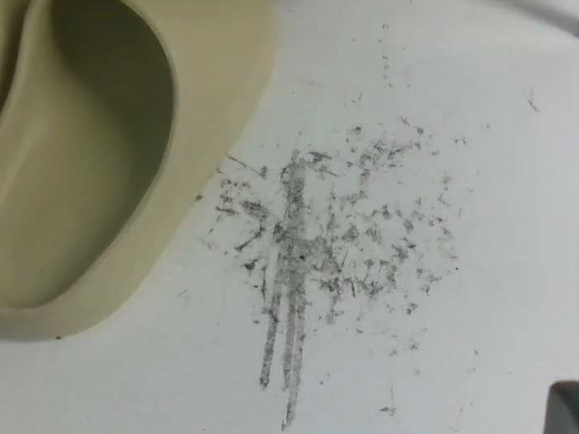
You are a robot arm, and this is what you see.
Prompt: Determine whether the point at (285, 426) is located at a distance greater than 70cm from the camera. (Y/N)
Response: N

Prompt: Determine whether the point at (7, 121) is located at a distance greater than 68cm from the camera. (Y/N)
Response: N

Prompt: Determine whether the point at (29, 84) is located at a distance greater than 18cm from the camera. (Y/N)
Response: Y

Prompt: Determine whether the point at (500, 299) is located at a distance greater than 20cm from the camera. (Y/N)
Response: Y

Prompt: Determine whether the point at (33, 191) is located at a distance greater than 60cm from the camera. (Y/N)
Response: N

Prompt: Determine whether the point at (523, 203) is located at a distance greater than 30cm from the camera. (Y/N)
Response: Y

